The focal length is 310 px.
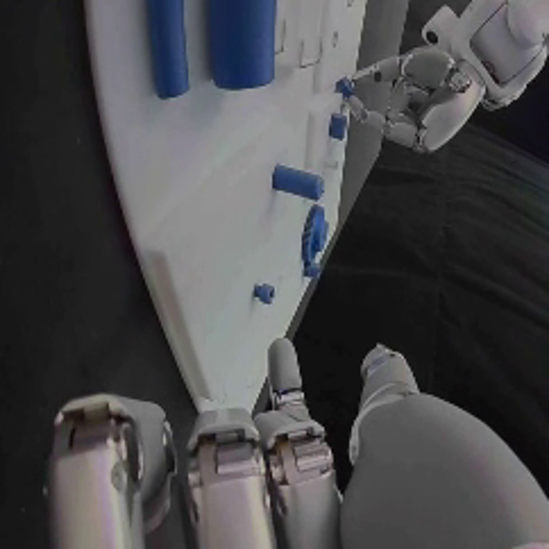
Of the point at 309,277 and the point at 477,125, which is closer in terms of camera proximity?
the point at 309,277

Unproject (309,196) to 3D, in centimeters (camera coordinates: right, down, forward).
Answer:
(2.4, -4.6, 22.8)

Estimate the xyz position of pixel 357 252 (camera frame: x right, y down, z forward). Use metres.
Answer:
(0.326, -0.075, 1.210)

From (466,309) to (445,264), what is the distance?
21.0cm

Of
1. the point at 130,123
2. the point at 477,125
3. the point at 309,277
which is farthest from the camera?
the point at 477,125

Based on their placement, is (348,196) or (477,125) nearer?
(348,196)

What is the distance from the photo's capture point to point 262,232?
0.788ft

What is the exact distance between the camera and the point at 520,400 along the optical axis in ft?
2.47

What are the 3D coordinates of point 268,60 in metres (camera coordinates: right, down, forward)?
(-0.008, -0.088, 0.151)

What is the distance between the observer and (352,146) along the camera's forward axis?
0.55 metres

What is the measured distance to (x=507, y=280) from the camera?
110.7 centimetres

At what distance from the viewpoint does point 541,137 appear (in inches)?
86.59

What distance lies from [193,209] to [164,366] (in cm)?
7.7

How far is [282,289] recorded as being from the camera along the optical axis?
33.9 centimetres

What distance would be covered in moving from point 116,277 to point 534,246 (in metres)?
1.85

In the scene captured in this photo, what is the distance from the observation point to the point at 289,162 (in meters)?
0.27

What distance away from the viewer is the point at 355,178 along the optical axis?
2.096 feet

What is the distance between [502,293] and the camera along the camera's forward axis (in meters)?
1.05

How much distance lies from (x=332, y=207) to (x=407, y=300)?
0.69 meters

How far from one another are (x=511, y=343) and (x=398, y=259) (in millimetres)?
531

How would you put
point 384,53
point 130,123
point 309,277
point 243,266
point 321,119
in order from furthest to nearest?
point 384,53, point 309,277, point 321,119, point 243,266, point 130,123

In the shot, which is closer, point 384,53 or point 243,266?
point 243,266

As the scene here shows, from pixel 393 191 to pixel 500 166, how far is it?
1152 millimetres
